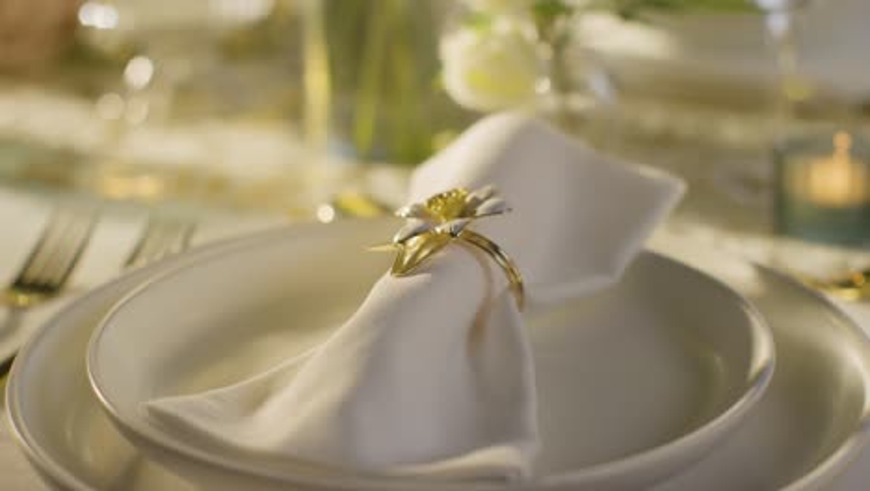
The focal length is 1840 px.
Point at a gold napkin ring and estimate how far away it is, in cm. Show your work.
Position in the image: (450, 229)
Opposite edges: (376, 248), (512, 259)
Apparent span = sqrt((512 - 376)**2 + (259 - 248)**2) = 136 px
Physical span ~ 4.9 cm
Distance = focal length * physical span / apparent span = 1840 * 4.9 / 136 = 66.3 cm
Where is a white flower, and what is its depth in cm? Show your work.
Position in the image: (491, 66)
Opposite edges: (443, 64), (540, 69)
Apparent span = sqrt((540 - 443)**2 + (69 - 64)**2) = 97 px
Physical span ~ 4.8 cm
Distance = focal length * physical span / apparent span = 1840 * 4.8 / 97 = 91.1 cm
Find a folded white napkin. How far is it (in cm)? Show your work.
Position in the image: (447, 322)
Opposite edges: (268, 456), (647, 170)
Apparent span = sqrt((647 - 268)**2 + (456 - 170)**2) = 475 px
Physical span ~ 16.1 cm
Distance = focal length * physical span / apparent span = 1840 * 16.1 / 475 = 62.4 cm
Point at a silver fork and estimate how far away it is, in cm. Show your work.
Position in the image: (160, 240)
Opposite edges: (125, 263), (192, 222)
Apparent span = sqrt((192 - 125)**2 + (263 - 222)**2) = 79 px
Physical span ~ 3.6 cm
Distance = focal length * physical span / apparent span = 1840 * 3.6 / 79 = 83.8 cm
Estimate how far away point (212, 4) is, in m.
1.147
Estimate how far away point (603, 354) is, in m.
0.677
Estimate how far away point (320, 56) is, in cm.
103.4
